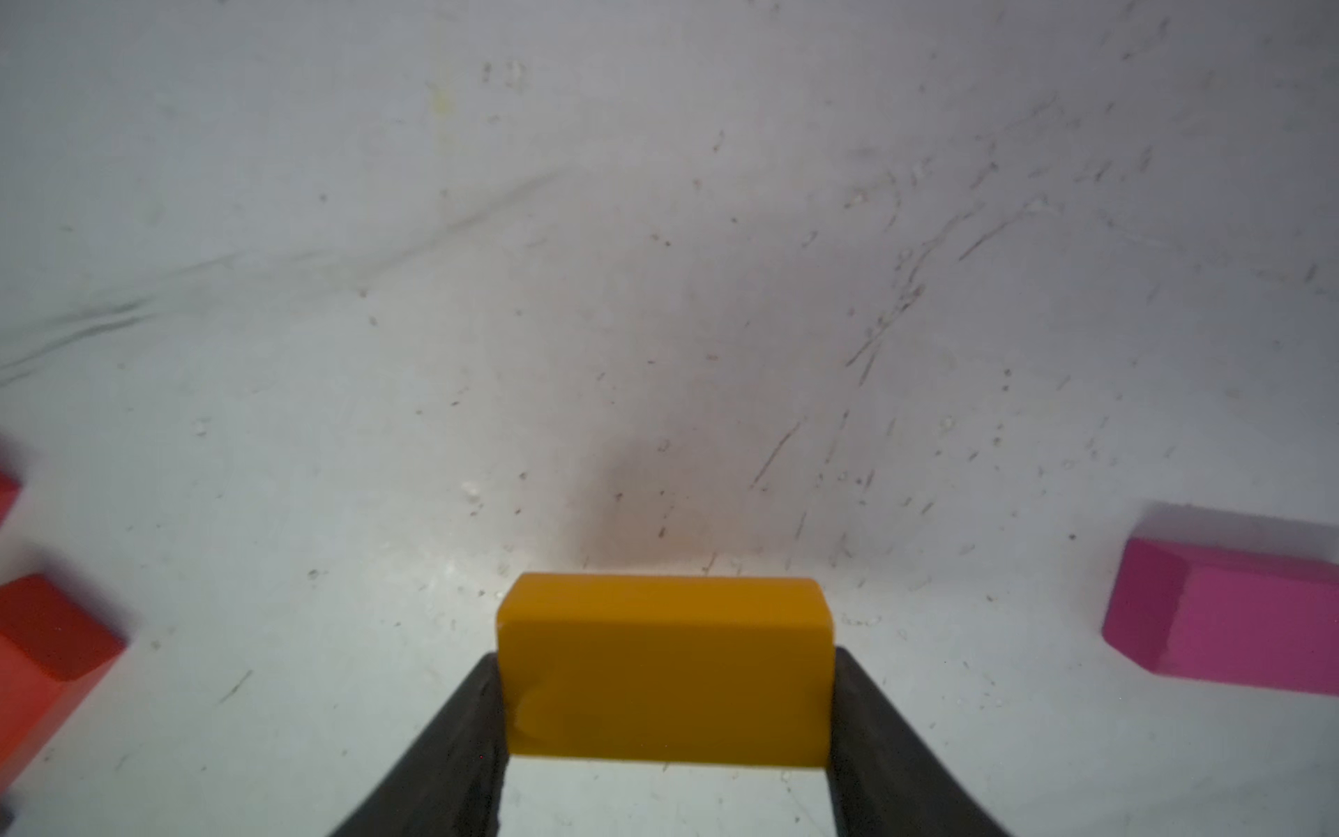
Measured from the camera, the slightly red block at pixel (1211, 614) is 0.114m away.
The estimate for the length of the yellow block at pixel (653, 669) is 0.060m.
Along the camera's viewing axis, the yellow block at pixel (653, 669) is 0.084m out.
